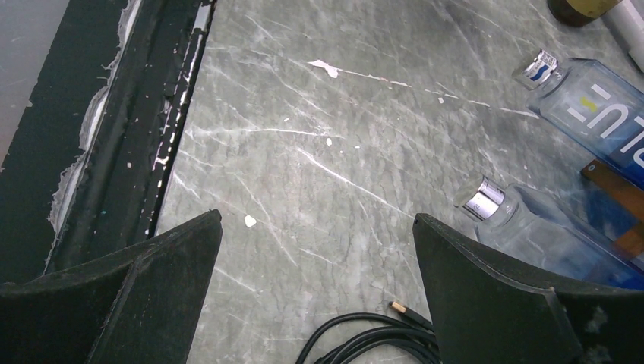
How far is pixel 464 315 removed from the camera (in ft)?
0.30

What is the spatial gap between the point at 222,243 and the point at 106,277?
0.673 ft

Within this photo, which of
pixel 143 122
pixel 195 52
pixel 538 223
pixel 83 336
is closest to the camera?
pixel 83 336

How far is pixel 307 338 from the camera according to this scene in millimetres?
271

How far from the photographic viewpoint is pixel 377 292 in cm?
29.4

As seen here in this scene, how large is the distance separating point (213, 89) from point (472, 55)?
0.996ft

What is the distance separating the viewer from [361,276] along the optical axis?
29.5 centimetres

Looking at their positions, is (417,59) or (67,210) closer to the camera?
(67,210)

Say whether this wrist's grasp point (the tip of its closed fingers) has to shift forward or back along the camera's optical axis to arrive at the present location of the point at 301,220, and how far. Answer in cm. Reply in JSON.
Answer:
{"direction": "forward", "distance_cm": 14.7}

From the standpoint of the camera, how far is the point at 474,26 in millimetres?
410

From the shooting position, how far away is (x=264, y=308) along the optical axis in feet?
0.89

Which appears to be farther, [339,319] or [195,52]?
[195,52]

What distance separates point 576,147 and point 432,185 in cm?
20.7

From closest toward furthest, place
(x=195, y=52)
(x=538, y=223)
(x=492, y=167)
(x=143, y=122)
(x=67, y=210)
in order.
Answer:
(x=538, y=223)
(x=67, y=210)
(x=143, y=122)
(x=195, y=52)
(x=492, y=167)

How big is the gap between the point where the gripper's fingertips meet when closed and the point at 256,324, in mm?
161

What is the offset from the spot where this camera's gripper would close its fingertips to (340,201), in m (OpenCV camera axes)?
(0.018, 0.001, 0.160)

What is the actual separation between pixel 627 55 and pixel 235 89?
1.772 feet

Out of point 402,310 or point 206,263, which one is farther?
point 402,310

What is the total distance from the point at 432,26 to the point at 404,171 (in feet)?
0.63

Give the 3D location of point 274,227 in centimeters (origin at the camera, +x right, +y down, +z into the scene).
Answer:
(-4.7, 4.2, 28.9)

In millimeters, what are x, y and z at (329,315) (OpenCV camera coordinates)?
(1, 115, 280)

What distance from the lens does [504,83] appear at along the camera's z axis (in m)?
0.40

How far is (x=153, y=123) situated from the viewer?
0.950ft

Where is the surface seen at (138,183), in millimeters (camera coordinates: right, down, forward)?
(-158, 3, 273)

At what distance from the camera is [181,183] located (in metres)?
0.28

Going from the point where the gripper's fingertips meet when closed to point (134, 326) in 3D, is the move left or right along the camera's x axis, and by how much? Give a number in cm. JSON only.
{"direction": "left", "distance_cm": 4.5}

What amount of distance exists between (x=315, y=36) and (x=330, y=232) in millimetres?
209
